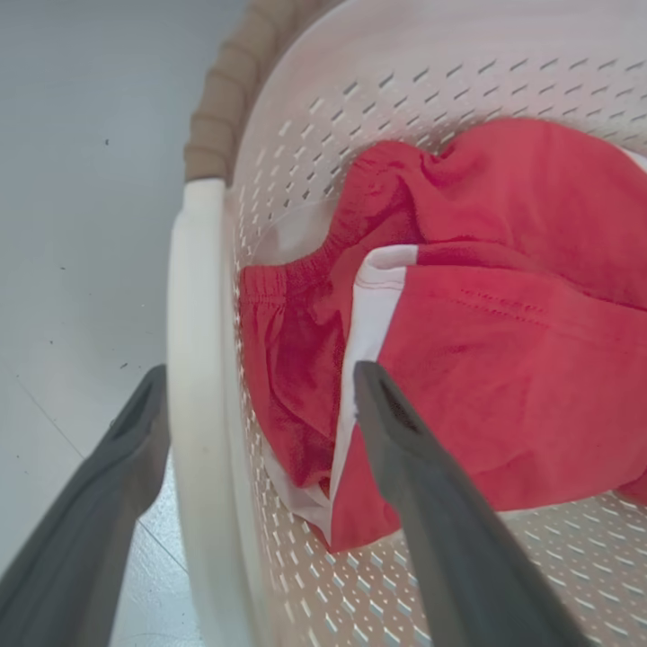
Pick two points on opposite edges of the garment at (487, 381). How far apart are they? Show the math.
Real size ≈ 14.8 cm
Edges: (440, 157), (515, 509)
Size in pixels = sqrt((515 - 440)^2 + (509 - 157)^2) = 360 px
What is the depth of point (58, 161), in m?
0.234
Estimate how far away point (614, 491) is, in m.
0.226
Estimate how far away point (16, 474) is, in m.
0.228
